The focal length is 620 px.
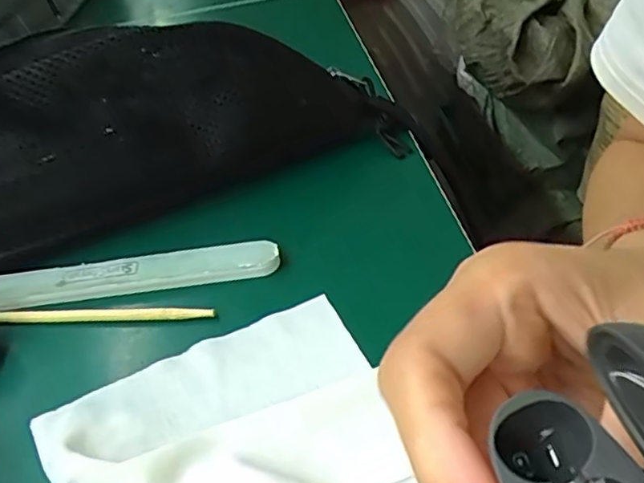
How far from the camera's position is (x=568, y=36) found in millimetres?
1060

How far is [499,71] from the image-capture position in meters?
1.153

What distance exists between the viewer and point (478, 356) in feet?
0.462

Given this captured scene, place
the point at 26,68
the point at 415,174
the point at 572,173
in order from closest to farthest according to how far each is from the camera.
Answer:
the point at 26,68
the point at 415,174
the point at 572,173

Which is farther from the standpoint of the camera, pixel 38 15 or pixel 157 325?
pixel 38 15

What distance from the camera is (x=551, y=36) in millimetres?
1064

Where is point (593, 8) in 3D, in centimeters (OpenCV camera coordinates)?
(46.9, -40.1, 106.7)

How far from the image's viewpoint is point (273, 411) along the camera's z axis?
0.770ft

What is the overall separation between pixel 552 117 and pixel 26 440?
1126 mm

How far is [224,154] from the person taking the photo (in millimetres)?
353

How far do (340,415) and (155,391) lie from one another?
0.078 metres

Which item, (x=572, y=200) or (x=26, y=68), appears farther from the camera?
(x=572, y=200)

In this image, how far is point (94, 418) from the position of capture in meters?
0.244

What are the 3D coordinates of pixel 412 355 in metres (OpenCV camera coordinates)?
(0.020, 0.025, 0.133)

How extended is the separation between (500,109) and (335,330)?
111.4cm

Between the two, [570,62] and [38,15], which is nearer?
[38,15]

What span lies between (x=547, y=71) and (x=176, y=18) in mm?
708

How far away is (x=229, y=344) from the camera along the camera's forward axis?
0.268 meters

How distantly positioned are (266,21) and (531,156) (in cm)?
77.6

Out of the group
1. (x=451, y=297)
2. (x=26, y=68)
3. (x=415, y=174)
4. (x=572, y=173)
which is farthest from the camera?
(x=572, y=173)

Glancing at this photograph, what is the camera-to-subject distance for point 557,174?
124.9cm

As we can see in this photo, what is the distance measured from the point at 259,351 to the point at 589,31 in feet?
3.351

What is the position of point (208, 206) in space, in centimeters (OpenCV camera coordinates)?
(-6.4, -2.0, 34.8)
